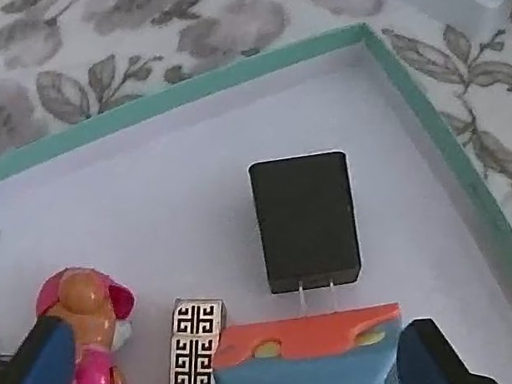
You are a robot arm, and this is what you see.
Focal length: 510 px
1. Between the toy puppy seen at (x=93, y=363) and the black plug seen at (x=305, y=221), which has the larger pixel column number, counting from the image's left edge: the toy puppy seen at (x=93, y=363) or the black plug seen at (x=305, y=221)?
the black plug
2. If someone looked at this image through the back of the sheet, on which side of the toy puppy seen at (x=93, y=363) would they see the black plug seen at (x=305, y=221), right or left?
left
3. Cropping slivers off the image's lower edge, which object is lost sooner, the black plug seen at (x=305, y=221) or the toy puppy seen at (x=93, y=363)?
the toy puppy
